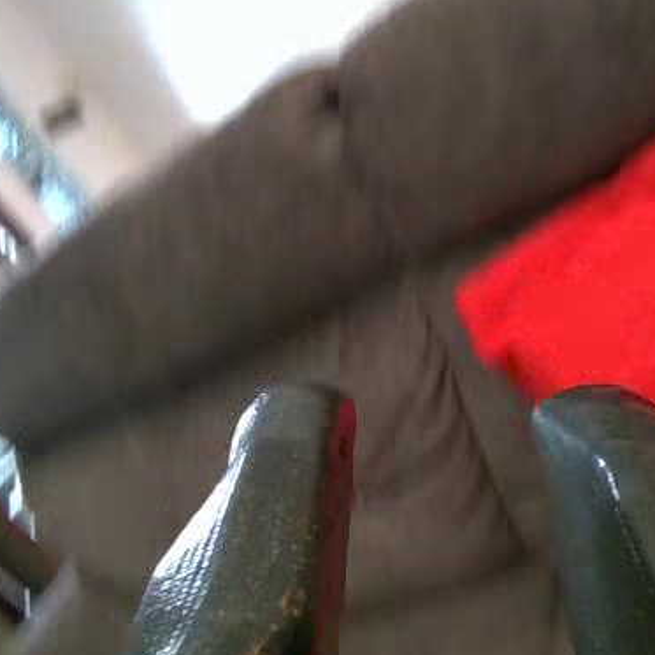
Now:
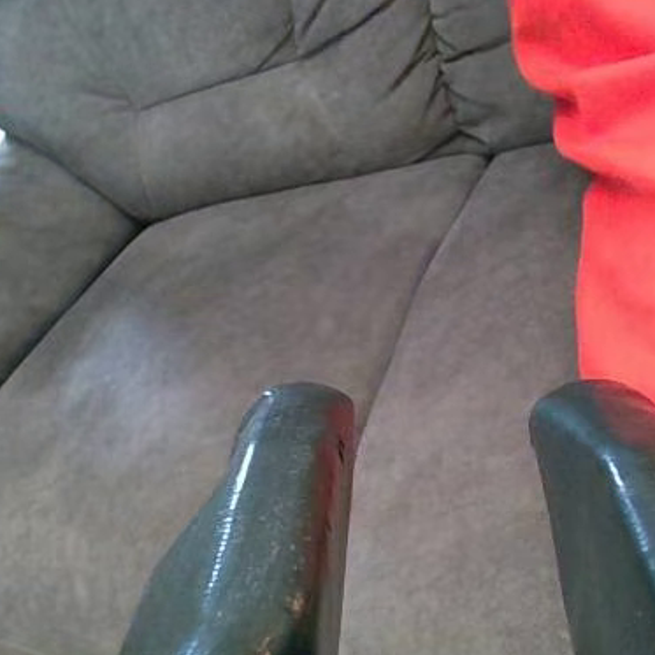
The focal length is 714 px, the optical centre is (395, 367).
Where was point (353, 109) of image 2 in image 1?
[420, 541]
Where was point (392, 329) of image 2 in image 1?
out of view
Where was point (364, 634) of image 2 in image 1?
out of view
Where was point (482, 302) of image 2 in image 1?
out of view
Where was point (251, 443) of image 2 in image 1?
on the gripper
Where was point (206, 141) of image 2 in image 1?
hidden
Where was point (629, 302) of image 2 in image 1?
out of view
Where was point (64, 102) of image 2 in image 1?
[138, 549]
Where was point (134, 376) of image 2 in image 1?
out of view
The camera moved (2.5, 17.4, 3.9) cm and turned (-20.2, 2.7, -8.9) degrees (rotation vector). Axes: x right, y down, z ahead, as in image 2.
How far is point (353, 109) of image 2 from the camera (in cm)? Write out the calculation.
Match in image 1: (420, 541)
Lens distortion: small
With the camera's turn undone = (420, 541) rotated by (20.2, -2.7, 8.9) degrees = (379, 286)
Disparity in y = 286 - 109 = 177 px
Pixels from centre = 286 - 367 = -81 px
Depth = (focal length * move down - pixels from centre * move ahead) / disparity = (714 * 17.4 - (-81) * 3.9) / 177 = (12423.6 - (-315.9)) / 177 = 12739.5 / 177 = 72.0 cm
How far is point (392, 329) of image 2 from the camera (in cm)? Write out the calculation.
Match in image 1: out of view, so can't triangulate
Depth ≈ 54.8 cm
